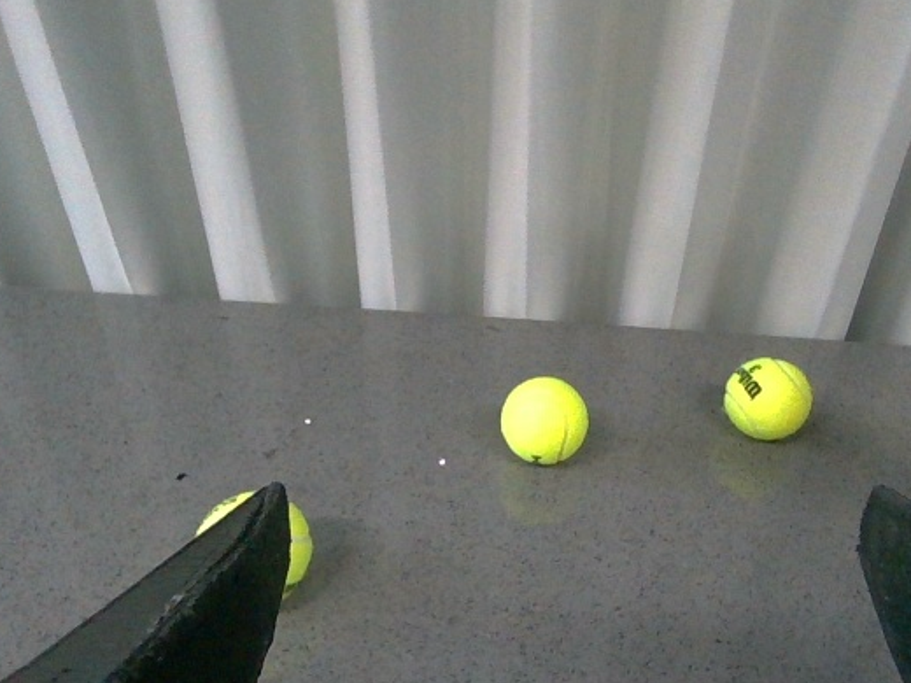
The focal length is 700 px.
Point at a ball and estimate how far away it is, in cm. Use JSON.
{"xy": [543, 408], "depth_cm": 52.3}
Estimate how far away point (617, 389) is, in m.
0.657
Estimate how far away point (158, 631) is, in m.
0.069
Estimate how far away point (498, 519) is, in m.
0.500
